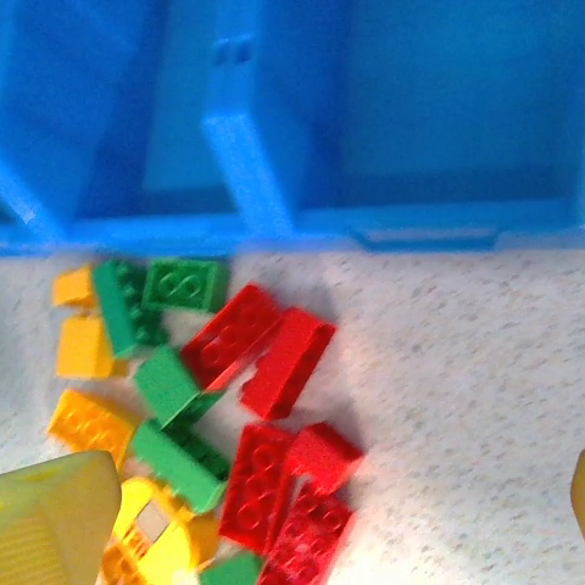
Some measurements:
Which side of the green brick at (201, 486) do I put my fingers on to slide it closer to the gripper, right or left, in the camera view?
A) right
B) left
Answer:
B
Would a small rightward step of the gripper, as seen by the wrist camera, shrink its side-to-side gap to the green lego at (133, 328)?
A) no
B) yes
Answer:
A
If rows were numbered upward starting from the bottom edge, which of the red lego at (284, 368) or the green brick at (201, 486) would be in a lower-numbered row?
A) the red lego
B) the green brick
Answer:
B
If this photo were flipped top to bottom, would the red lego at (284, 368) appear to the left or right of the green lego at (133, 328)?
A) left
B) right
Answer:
B
